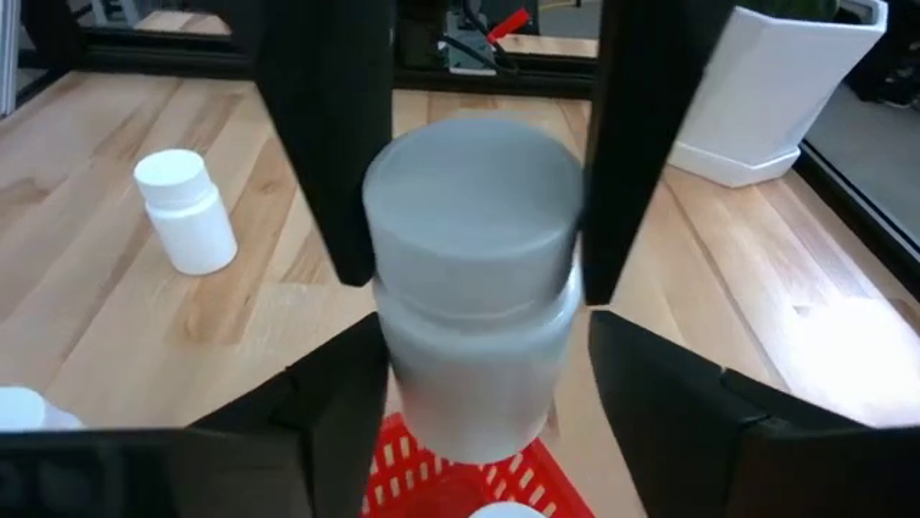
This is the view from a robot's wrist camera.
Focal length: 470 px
Q1. If the bottle located at column 187, row 210 slid straight away from the gripper, which way would it move across this image, left or right?
A1. left

Q2. Which edge of the bottle located at column 187, row 210, right or left as the camera sees it, should a person grab to hold it at the end farthest from the gripper?
A2. left

